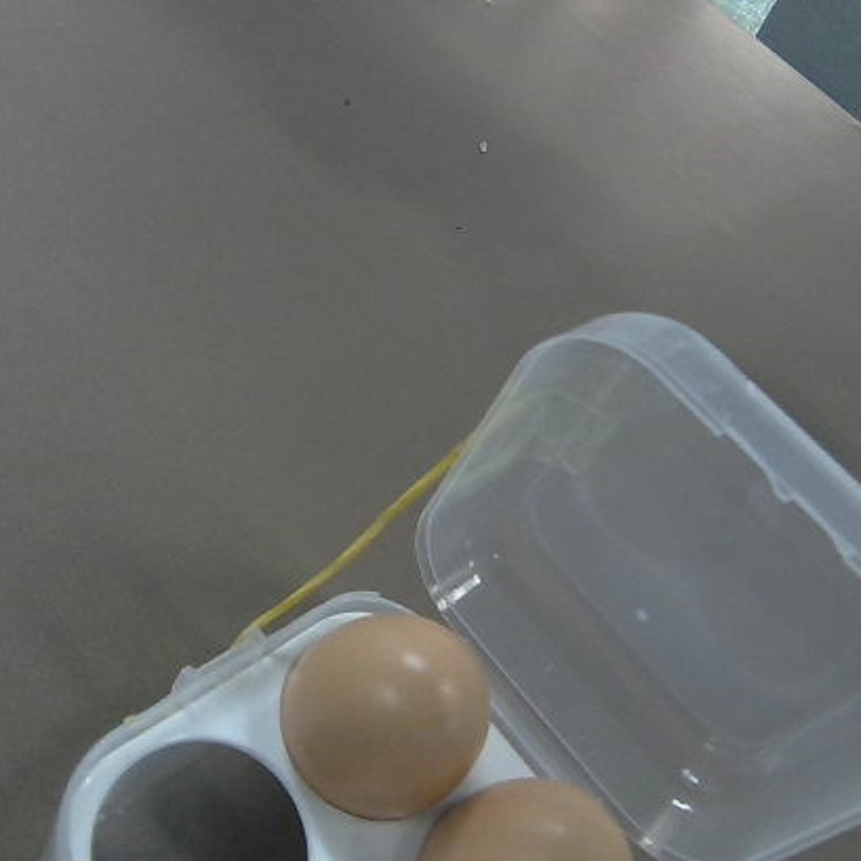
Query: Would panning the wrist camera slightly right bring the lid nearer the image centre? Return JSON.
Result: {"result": "yes"}
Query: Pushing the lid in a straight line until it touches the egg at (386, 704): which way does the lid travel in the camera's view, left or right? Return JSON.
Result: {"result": "left"}
